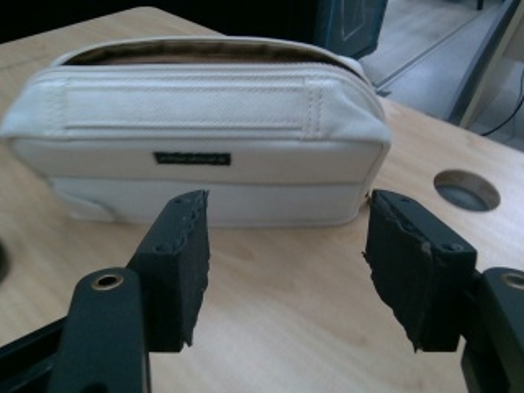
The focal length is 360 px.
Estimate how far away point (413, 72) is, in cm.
182.5
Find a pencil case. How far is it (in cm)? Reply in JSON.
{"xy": [241, 118], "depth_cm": 18.2}
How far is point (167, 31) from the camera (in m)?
0.502
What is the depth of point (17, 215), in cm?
25.6
